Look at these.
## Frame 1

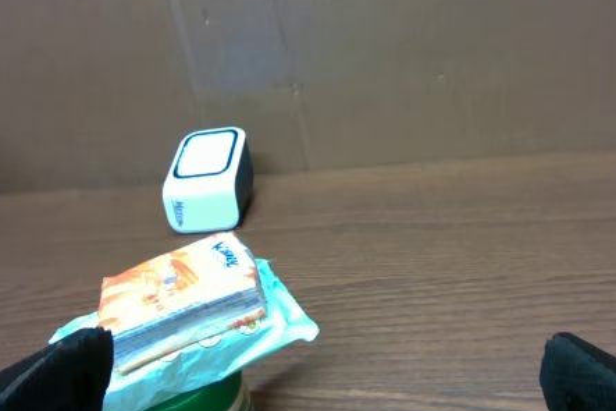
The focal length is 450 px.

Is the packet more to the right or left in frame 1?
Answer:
Left
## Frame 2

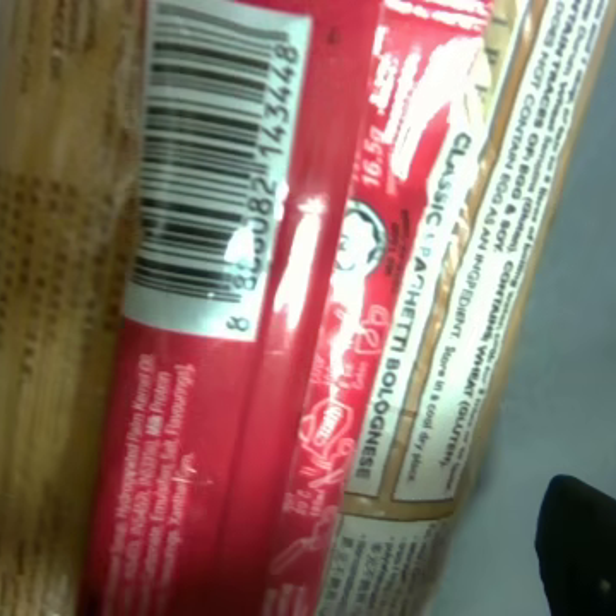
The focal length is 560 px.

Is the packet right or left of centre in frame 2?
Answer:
Left
